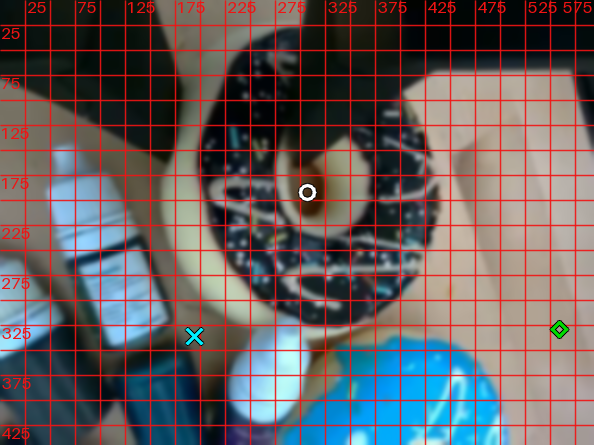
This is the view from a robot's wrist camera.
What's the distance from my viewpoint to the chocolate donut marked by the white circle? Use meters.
0.110 m
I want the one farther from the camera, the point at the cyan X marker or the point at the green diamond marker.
the point at the green diamond marker
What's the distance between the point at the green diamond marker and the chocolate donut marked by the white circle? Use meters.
0.168 m
